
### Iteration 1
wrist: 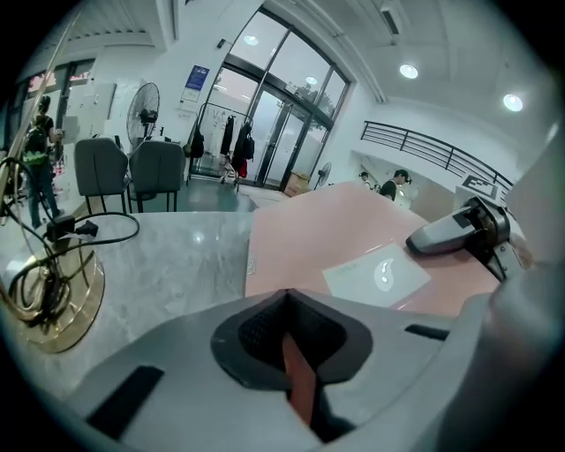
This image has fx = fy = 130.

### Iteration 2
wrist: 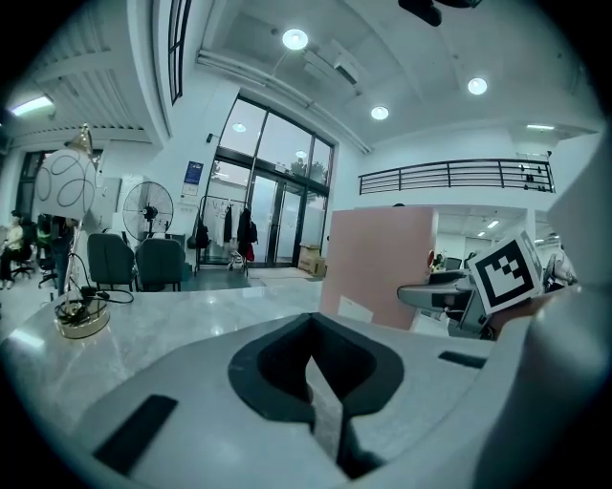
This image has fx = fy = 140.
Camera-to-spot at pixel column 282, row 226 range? 3.89 m
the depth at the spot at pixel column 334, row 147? 4.63 m
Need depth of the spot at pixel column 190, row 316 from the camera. 0.29 m
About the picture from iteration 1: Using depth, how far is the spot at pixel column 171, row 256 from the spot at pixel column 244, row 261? 0.11 m
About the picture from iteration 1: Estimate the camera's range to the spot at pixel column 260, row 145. 2.96 m
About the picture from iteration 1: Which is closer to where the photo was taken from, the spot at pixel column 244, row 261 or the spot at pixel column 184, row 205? the spot at pixel column 244, row 261
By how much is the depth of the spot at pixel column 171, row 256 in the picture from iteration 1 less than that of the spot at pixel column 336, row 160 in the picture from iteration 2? 4.35 m
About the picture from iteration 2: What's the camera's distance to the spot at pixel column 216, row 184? 2.74 m
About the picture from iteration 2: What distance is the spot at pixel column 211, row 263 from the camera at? 2.82 m
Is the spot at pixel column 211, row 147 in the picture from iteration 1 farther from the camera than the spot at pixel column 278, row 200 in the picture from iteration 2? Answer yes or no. no
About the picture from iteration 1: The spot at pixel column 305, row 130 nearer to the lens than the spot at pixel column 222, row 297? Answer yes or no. no
